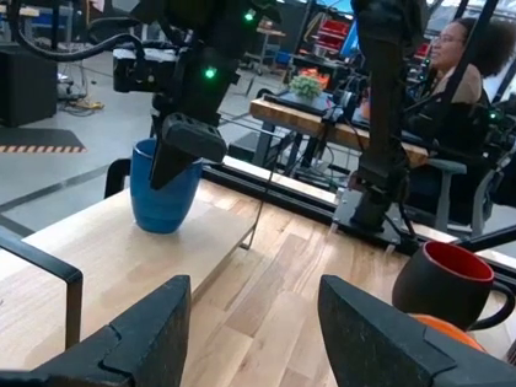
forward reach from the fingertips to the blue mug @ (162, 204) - 36.4 centimetres.
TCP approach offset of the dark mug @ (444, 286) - 31.3 centimetres.
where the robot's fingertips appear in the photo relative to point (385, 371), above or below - Above.
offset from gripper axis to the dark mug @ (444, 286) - 24.6 centimetres right; 17.0 centimetres down.
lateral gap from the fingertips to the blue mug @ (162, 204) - 8.5 centimetres left.
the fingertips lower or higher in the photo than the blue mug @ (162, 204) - Lower.
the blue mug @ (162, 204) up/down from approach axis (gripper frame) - 8.6 centimetres down.
